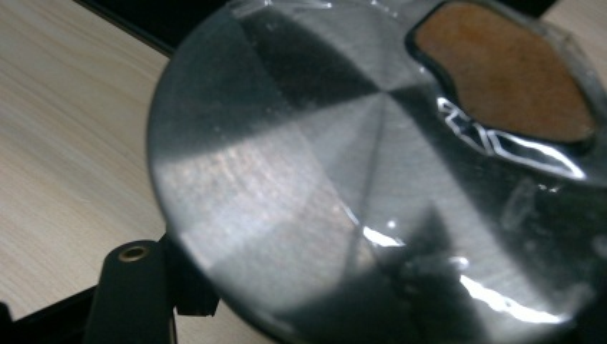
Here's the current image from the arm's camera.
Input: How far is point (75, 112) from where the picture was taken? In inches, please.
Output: It's about 11.0 inches away.
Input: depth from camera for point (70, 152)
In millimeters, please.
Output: Estimated at 266 millimeters.
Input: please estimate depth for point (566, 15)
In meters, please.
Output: Around 0.370 meters.
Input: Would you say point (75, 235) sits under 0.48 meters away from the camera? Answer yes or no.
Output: yes
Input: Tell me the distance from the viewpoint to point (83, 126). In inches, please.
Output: That's 10.8 inches.
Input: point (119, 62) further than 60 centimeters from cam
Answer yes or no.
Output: no
